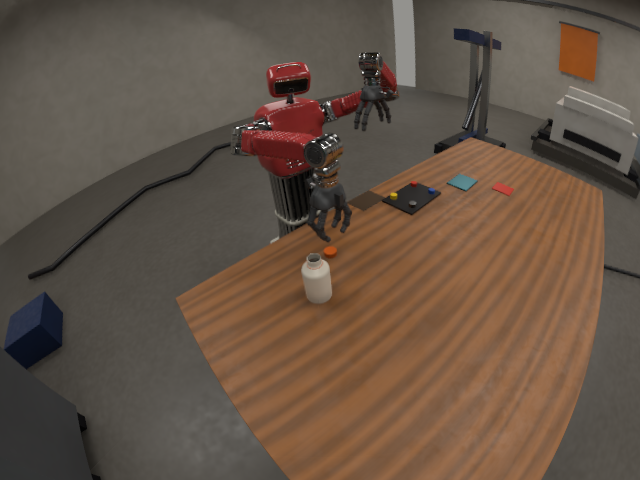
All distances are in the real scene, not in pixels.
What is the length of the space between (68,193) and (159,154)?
237.4 centimetres

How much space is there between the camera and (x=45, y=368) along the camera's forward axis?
127.4 centimetres

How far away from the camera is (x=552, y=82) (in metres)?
4.861

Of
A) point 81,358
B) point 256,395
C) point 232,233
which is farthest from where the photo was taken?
point 232,233

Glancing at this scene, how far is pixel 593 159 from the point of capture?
9.494ft

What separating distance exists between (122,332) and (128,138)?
509.2cm

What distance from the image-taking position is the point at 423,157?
3431 mm

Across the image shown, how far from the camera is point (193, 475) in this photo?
0.900 meters

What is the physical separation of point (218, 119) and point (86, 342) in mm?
5887

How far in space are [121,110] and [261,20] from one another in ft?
13.144

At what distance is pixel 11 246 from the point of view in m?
3.048

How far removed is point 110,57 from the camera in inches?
143.04

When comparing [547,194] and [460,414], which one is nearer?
[460,414]

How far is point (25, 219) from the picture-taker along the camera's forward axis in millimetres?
3611

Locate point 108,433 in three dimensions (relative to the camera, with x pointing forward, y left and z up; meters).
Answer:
(1.003, 1.250, -1.144)

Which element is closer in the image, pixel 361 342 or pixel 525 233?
pixel 361 342

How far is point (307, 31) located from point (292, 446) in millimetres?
8505

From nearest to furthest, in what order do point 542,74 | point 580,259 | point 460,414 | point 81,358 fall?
1. point 460,414
2. point 580,259
3. point 81,358
4. point 542,74

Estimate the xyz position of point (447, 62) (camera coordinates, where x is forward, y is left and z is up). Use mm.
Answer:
(7161, -4218, 5872)

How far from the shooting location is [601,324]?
1174 mm

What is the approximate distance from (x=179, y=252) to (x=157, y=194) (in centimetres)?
168.6

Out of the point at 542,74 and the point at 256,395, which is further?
the point at 542,74

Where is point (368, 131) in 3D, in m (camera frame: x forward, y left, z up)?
(4.479, -0.838, 1.874)
